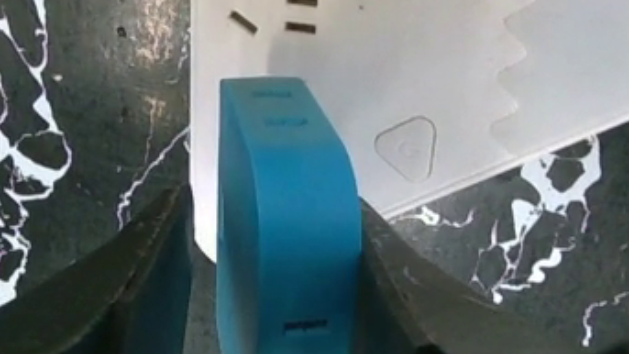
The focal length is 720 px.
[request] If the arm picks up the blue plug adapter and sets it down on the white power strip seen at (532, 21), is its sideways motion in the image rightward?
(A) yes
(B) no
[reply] (A) yes
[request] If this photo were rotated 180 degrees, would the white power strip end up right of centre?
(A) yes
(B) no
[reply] (B) no
